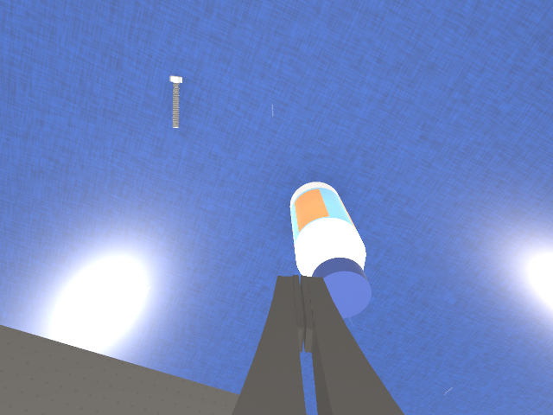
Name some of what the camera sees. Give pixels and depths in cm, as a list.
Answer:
- bottle [329, 246]: 18.1 cm
- bolt [175, 99]: 23.9 cm

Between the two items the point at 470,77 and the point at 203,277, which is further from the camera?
the point at 203,277

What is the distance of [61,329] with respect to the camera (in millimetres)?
331

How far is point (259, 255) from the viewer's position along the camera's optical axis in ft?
0.976

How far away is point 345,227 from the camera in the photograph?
7.60 inches

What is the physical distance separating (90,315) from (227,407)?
0.388 metres

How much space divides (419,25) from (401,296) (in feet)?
0.771

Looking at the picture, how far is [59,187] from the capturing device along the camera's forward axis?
0.271 meters

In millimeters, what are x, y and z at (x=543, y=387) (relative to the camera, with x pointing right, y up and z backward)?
(305, -205, -366)

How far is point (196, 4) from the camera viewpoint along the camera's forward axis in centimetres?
22.0

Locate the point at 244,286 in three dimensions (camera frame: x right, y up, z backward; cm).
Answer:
(-3.1, -7.6, -31.1)

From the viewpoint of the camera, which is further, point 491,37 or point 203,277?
point 203,277

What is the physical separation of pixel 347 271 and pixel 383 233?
0.142 m

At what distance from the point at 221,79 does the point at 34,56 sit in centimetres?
13.5

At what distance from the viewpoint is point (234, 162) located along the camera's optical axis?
10.37 inches

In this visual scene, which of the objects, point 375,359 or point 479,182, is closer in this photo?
point 479,182

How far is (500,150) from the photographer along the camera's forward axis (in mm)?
260

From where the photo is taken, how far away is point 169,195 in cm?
27.4
